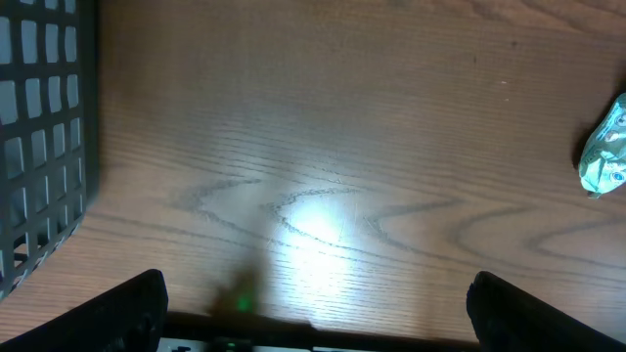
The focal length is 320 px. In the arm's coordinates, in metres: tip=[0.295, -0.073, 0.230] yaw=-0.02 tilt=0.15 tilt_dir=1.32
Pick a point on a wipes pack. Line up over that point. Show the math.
Wipes pack: at (606, 147)
Spot straight below the gripper: (306, 137)
Error right in the image ≈ 0.295 m
Error up in the image ≈ -0.002 m
Image right, in the arm's axes = (cos(yaw), sin(yaw)) = (cos(-0.02), sin(-0.02)) = (1.000, -0.020)
Image up, in the arm's axes = (-sin(yaw), cos(yaw)) = (0.020, 1.000)
Move = error right × image right + error up × image up = 0.295 × (1.000, -0.020) + (-0.002) × (0.020, 1.000) = (0.295, -0.008) m
Goal = tip + move = (0.295, -0.073) + (0.295, -0.008) = (0.590, -0.081) m
Distance to move = √(0.295² + (-0.008)²) = 0.295 m
Lined up before the move (within 0.02 m)? 0.295 ≥ 0.02, so no
